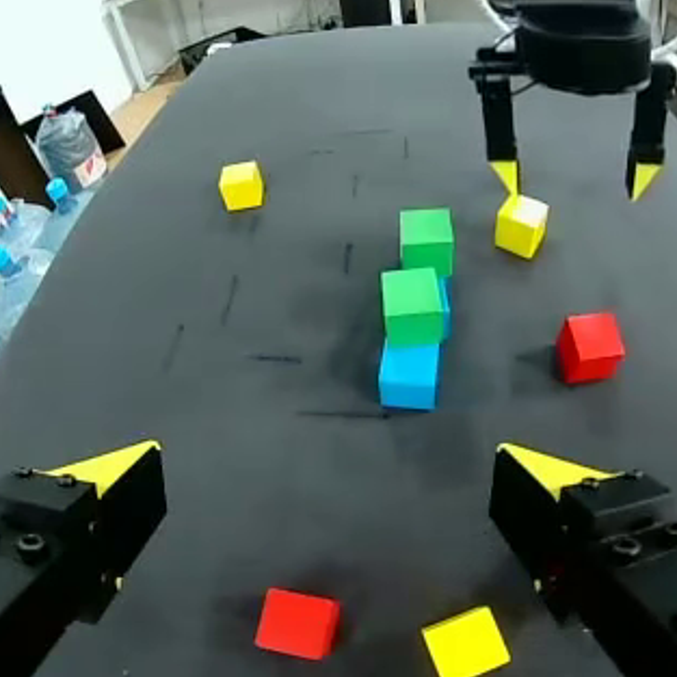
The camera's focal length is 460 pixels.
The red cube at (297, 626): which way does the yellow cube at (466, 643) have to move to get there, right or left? left
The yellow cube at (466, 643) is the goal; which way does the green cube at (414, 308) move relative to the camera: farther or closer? closer
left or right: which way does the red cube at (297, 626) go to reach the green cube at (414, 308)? right
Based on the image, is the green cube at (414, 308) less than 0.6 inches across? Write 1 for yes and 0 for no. 0
